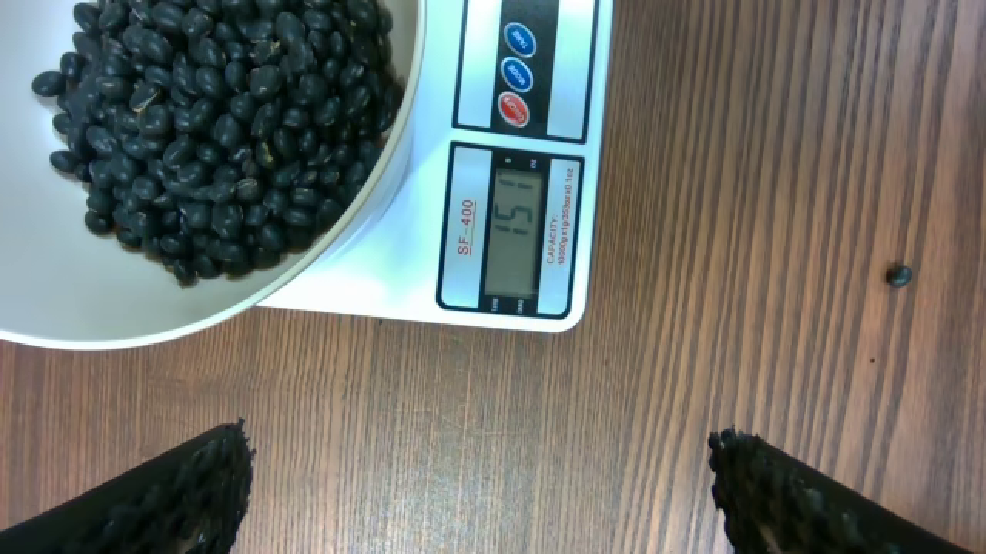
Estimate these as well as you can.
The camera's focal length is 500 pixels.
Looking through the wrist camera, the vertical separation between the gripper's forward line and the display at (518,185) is seventeen millimetres up.
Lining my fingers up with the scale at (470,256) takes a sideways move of nine millimetres to the left.
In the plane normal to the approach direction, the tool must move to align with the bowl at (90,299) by one hundred twenty-two millimetres to the left and one millimetre up.
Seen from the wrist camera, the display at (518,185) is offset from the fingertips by ten millimetres to the right.
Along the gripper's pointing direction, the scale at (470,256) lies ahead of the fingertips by one hundred fifteen millimetres.
